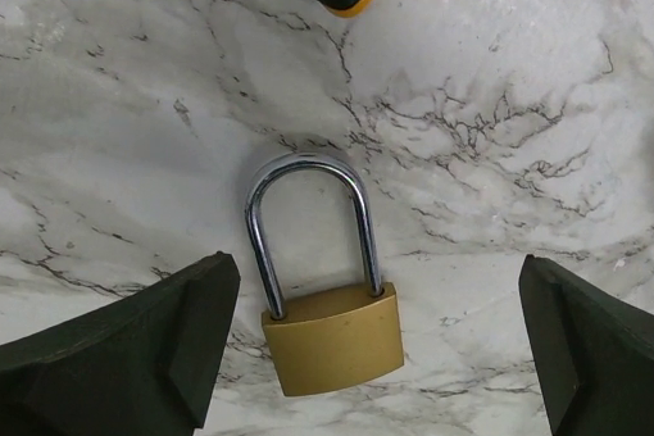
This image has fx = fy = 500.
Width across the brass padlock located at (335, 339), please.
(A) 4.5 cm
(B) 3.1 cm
A
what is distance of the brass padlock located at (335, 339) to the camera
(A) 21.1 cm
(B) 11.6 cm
A
